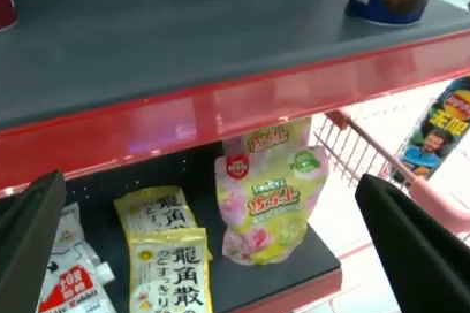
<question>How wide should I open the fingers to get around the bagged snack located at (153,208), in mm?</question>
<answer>127 mm</answer>
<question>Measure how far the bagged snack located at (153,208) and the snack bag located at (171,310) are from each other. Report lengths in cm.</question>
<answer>21.1 cm</answer>
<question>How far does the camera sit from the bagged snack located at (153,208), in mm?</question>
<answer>708 mm</answer>
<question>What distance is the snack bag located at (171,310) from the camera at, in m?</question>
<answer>0.564 m</answer>
